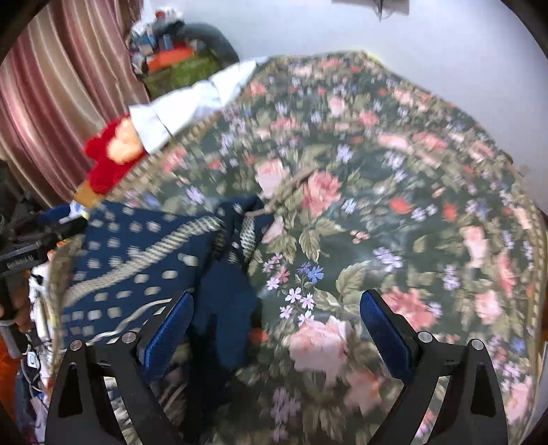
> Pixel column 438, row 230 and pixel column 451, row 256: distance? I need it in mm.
Straight line: 30 millimetres.
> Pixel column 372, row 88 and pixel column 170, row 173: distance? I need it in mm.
Straight line: 463 millimetres.
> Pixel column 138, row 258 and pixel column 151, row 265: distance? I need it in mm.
Straight line: 18 millimetres.
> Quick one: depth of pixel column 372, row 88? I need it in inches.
Depth: 15.3 inches.
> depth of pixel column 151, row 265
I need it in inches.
That's 5.5 inches.
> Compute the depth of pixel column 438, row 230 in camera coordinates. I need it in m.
0.166 metres from the camera.
